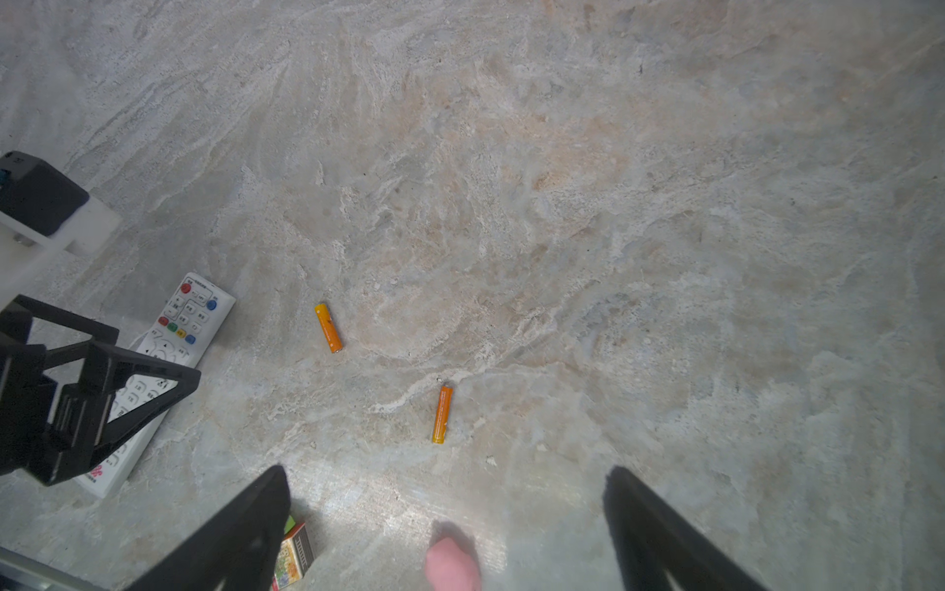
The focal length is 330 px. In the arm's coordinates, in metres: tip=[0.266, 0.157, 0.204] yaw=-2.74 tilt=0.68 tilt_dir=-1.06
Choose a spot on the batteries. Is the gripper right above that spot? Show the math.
Batteries: at (442, 414)
Going straight down, the gripper lands at: (463, 407)
Gap right in the image ≈ -0.017 m
Gap up in the image ≈ -0.004 m
Image right, in the arm's axes = (cos(yaw), sin(yaw)) = (cos(-2.74), sin(-2.74)) = (-0.920, -0.391)
Image up, in the arm's axes = (-sin(yaw), cos(yaw)) = (0.391, -0.920)
Move = gap right * image right + gap up * image up = -0.017 * (-0.920, -0.391) + (-0.004) * (0.391, -0.920) = (0.014, 0.010) m
New position = tip + move = (0.266, 0.157) + (0.014, 0.010) = (0.280, 0.167) m
Length of the move = sqrt(0.014^2 + 0.010^2) = 0.017 m
Lined up (within 0.02 m)? 0.017 < 0.02, so yes
